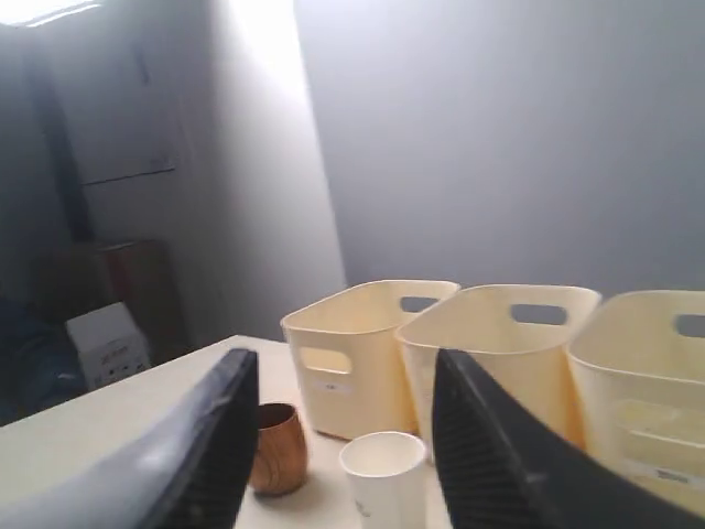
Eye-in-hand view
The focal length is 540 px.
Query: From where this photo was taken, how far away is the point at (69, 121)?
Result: 238.4 cm
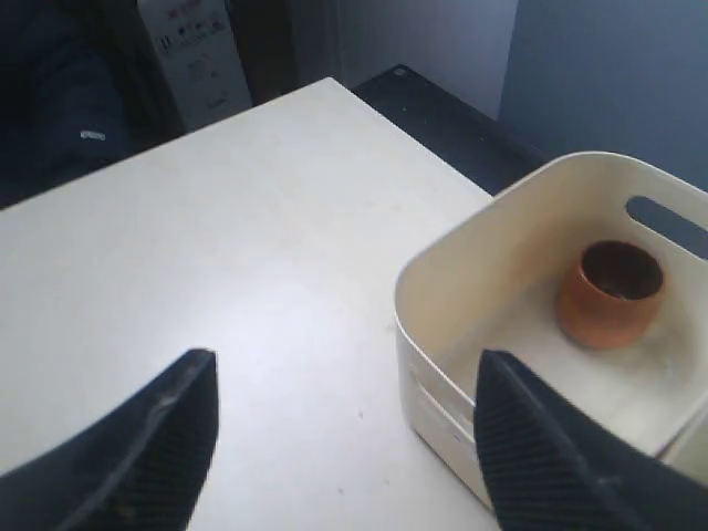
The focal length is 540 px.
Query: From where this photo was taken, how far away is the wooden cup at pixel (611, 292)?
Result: 44.4 cm
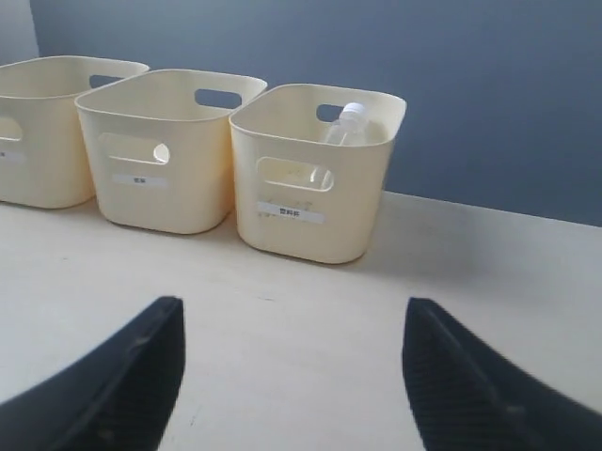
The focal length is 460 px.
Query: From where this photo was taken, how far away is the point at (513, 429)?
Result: 6.6 cm
